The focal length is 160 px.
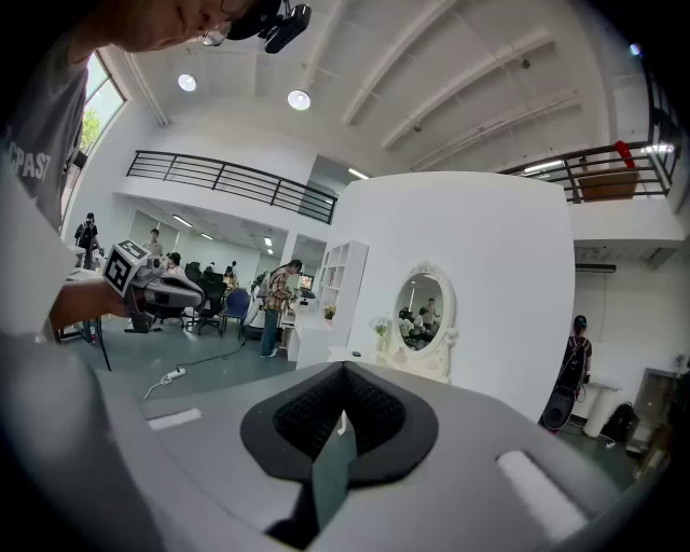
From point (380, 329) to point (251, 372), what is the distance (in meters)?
1.739

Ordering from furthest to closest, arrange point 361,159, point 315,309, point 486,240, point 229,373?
point 361,159, point 315,309, point 229,373, point 486,240

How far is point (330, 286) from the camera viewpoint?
2.509 metres

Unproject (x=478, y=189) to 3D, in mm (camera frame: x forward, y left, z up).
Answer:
(898, -952, 664)

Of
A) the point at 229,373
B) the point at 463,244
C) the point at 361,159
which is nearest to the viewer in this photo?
the point at 463,244

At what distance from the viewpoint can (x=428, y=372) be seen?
92.2cm

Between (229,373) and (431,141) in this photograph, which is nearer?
(229,373)

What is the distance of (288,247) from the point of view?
3.826 metres

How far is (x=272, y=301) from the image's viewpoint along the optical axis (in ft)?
7.490

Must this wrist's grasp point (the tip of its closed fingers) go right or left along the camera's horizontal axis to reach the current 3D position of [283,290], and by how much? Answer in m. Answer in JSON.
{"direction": "left", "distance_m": 0.909}

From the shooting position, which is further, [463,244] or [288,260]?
[288,260]

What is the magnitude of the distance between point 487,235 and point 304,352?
206.4 centimetres

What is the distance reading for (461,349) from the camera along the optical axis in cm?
82.3

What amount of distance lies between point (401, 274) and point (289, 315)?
6.608ft

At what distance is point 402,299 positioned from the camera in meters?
1.359

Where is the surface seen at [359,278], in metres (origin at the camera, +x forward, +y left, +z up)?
(2.115, -0.174, 0.029)

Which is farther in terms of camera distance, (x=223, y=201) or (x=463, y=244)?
(x=223, y=201)

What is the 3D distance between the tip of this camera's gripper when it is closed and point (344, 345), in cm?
210.1

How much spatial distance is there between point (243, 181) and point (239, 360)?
401.1cm

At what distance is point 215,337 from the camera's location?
2.289 meters

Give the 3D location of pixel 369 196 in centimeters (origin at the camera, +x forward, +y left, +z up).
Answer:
(251.6, -38.2, 139.7)

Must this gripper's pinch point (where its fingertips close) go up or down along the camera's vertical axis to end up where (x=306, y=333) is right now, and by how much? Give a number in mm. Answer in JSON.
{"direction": "down", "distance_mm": 568}

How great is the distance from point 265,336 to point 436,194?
9.097 feet

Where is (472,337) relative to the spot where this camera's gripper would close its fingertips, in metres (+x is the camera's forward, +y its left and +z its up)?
(0.681, -0.746, -0.280)

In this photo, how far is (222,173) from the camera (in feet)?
10.247

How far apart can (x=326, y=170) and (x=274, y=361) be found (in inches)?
229.96

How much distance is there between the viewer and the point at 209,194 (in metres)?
2.995
